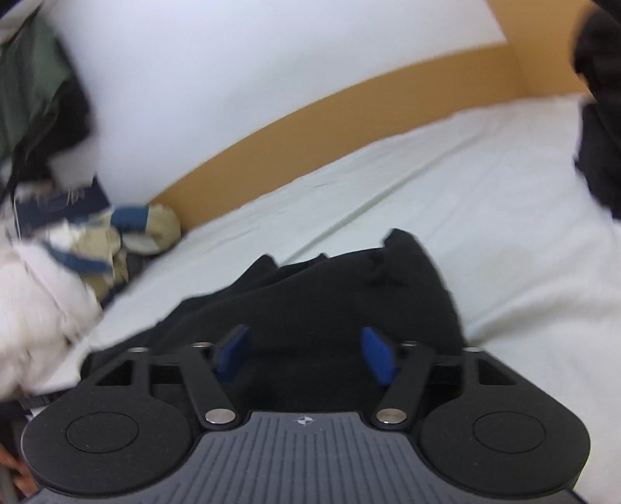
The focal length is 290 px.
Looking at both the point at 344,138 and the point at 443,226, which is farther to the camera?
the point at 344,138

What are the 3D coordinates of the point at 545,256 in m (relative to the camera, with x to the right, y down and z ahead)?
(0.173, -0.004, 0.158)

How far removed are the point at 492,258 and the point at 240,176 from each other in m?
0.950

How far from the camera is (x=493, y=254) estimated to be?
7.66 inches

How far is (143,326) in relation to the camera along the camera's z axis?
17.89 inches

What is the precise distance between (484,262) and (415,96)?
0.808m

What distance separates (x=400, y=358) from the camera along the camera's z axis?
0.286 ft

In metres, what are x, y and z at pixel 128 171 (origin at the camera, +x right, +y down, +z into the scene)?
(-0.822, -0.414, 1.119)

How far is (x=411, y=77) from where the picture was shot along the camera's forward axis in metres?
0.743

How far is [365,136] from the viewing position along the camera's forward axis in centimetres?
86.7

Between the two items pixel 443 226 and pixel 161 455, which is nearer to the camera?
pixel 161 455

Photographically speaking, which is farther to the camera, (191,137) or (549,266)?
(191,137)

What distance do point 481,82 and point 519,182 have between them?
734 mm

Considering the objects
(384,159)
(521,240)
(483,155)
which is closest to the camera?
(521,240)

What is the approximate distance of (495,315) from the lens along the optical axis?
0.476 ft

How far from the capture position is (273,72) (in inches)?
33.16

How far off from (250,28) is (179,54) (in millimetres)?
300

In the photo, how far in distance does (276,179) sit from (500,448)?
3.330 ft

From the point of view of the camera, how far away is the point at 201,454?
43 mm

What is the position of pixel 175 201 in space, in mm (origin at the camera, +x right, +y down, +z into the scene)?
(-539, -245, 1095)

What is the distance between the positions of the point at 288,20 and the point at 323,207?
2.460 feet

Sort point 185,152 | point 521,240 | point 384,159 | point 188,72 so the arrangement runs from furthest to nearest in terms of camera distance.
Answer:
point 185,152 > point 188,72 > point 384,159 > point 521,240

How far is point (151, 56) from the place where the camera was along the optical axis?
834mm
